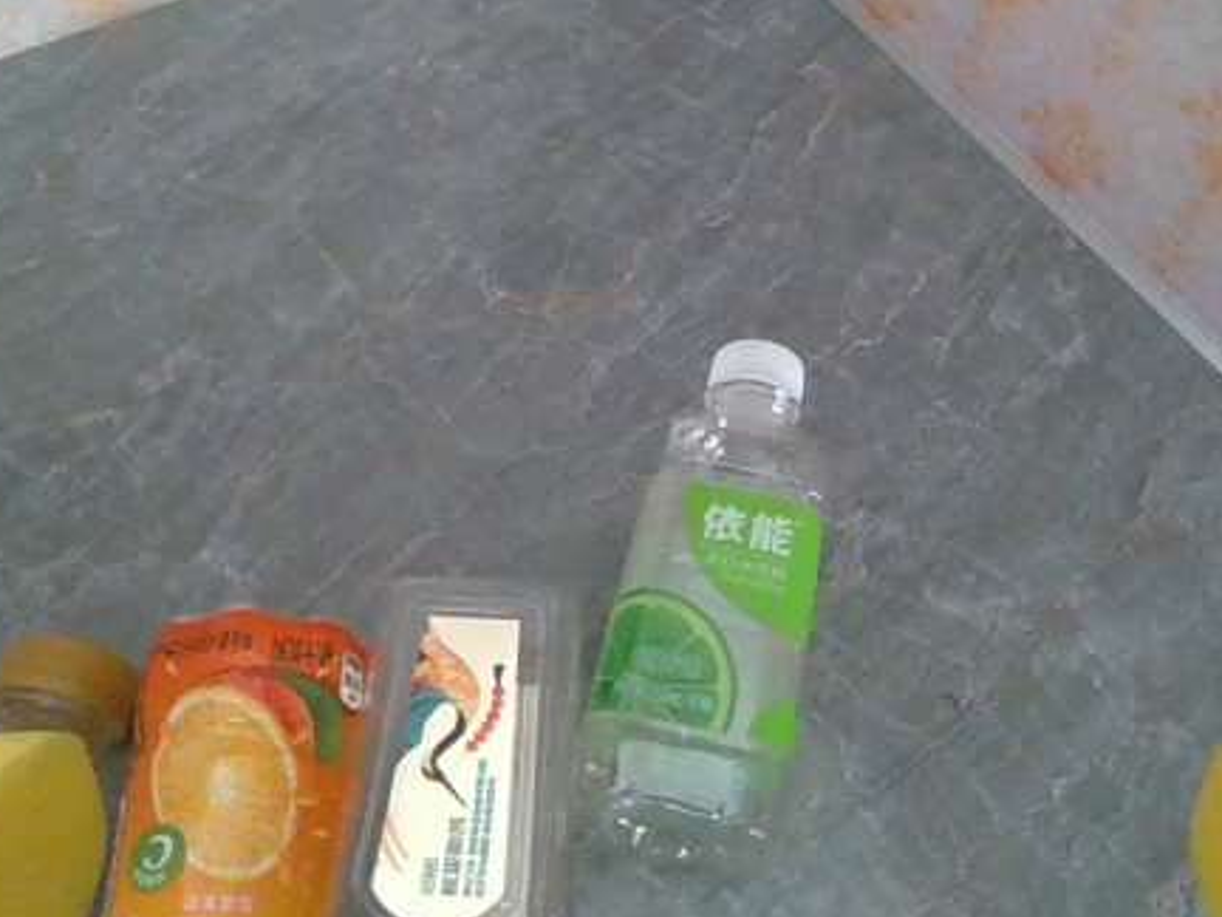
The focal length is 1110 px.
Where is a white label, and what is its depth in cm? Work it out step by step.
Location: (445, 841)
Edges: (397, 763), (512, 779)
Apparent span = √((512 - 397)² + (779 - 763)²) = 116 px
Real span ≈ 3.0 cm
Distance from the camera = focal length · real span / apparent span = 1110 · 3.0 / 116 = 28.7 cm
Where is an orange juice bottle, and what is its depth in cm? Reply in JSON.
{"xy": [250, 757], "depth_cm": 28.0}
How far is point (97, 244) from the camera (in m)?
0.45
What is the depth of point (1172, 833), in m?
0.33
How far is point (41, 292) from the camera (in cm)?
43.8
